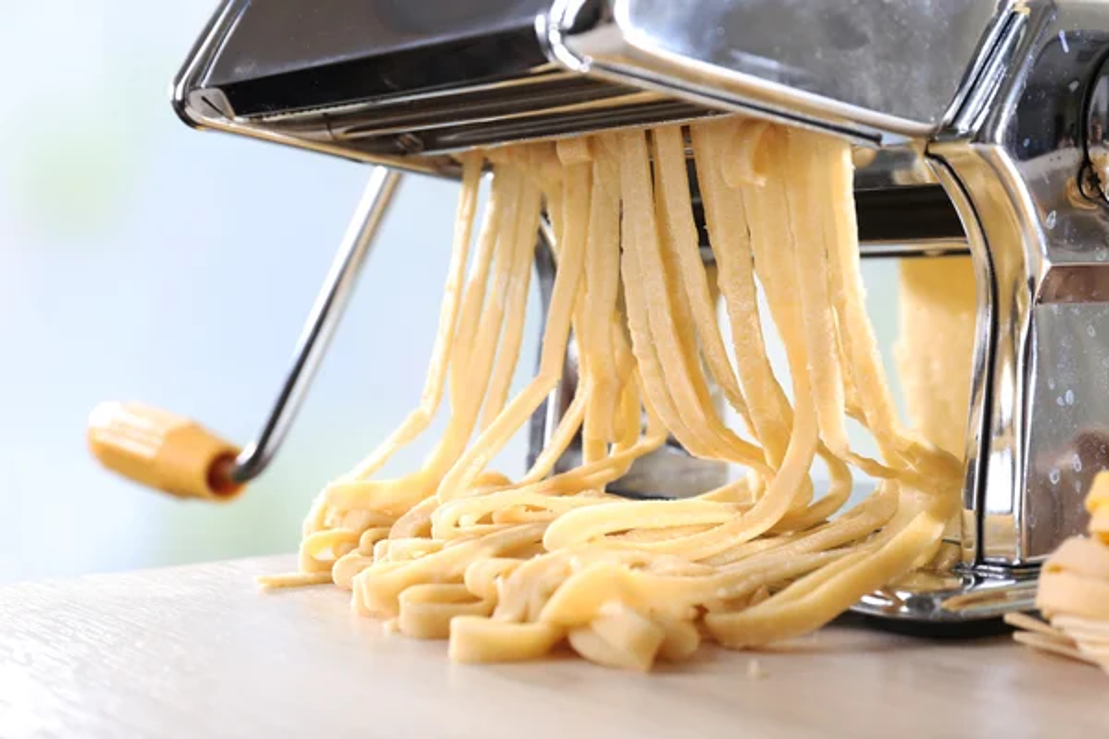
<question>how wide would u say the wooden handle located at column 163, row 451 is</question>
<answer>2.7 centimetres</answer>
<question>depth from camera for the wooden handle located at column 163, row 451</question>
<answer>79.8 centimetres</answer>
